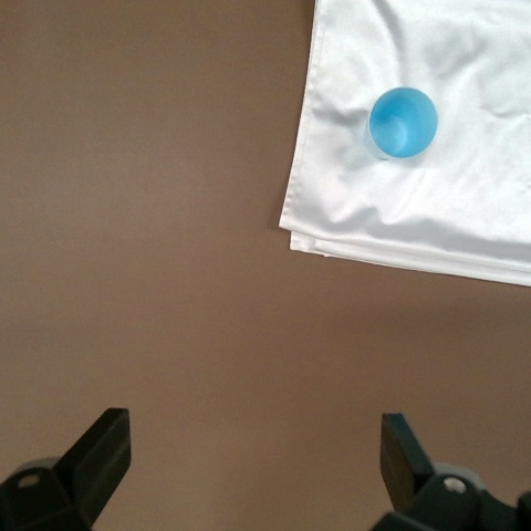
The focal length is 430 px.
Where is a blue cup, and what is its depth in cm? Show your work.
Pixel: (404, 115)
Edges: (402, 87), (402, 157)
Span in pixels = 157 - 87 = 70 px
Real span: about 8.0 cm
Distance = focal length * real span / span in pixels = 430 * 8.0 / 70 = 49.1 cm
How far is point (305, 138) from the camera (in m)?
0.55
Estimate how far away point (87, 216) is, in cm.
56.3
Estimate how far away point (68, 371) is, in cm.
59.1
